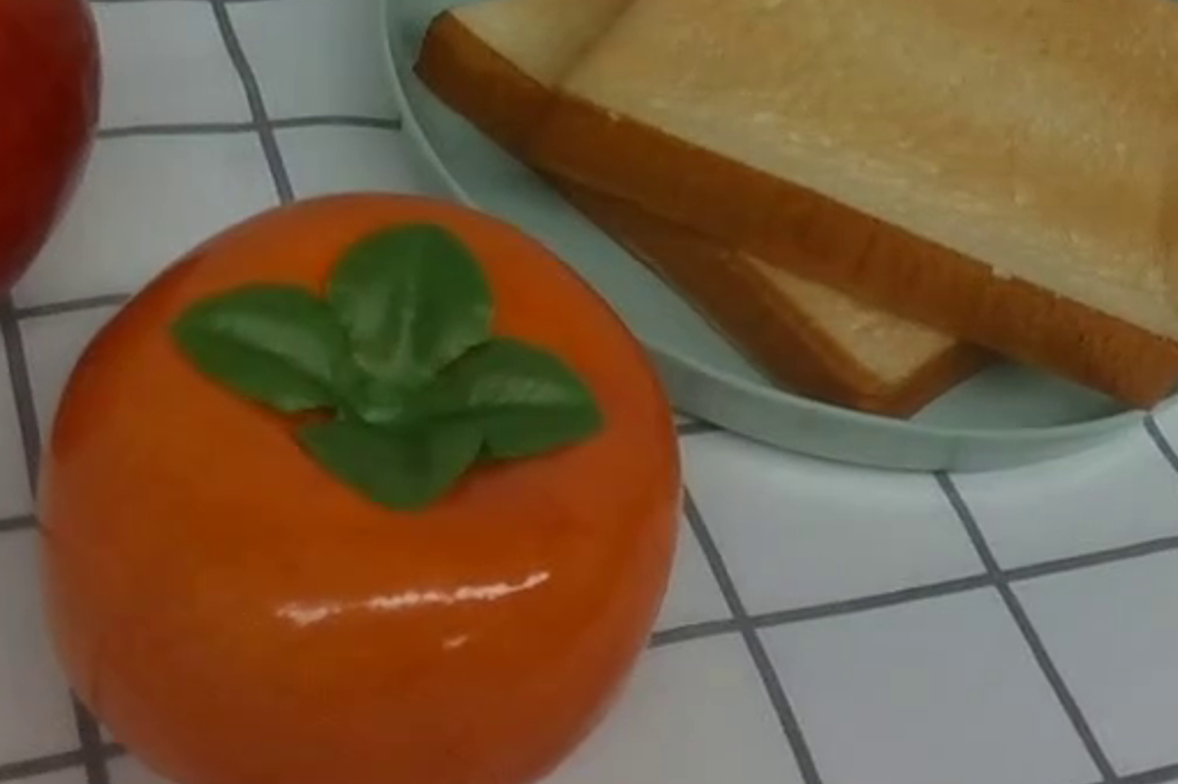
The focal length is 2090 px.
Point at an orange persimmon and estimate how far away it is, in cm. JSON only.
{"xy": [359, 493], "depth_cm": 24.9}
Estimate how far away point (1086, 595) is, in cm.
35.1
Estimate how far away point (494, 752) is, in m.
0.253
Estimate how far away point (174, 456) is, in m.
0.249
